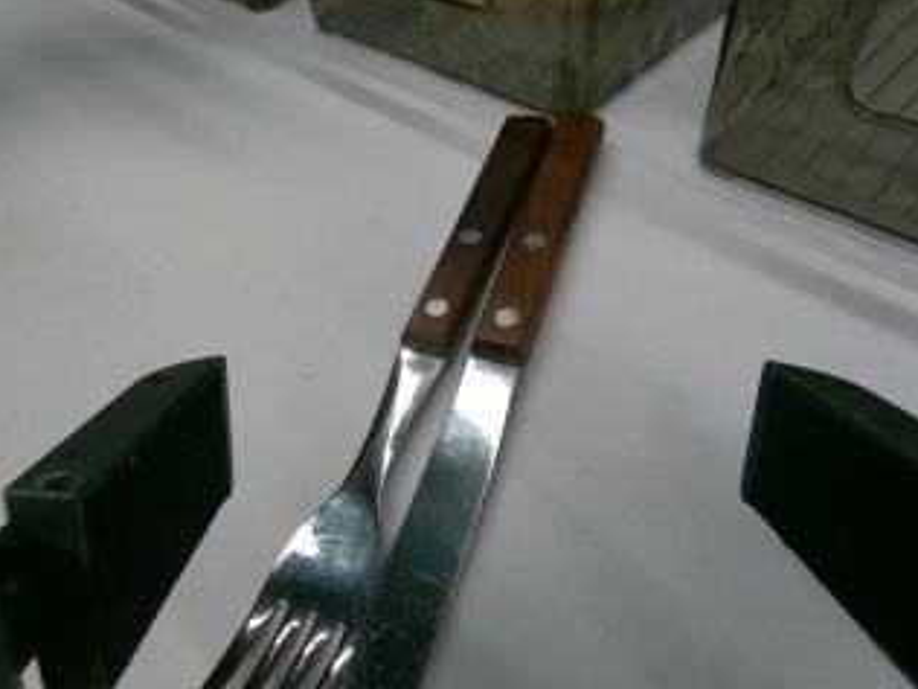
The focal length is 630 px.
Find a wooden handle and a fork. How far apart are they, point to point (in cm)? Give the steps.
Wooden handle: at (486, 219), depth ~ 17.8 cm
Fork: at (318, 585), depth ~ 12.7 cm
Difference across the image ~ 9.2 cm
Depth difference = 17.8 - 12.7 = 5.1 cm
Distance = sqrt(difference across the image**2 + depth difference**2) = sqrt(9.2**2 + 5.1**2) = 10.5 cm
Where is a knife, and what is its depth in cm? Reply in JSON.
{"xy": [384, 658], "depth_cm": 11.6}
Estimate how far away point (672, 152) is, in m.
0.201
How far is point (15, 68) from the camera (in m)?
0.312
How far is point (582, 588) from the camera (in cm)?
12.1
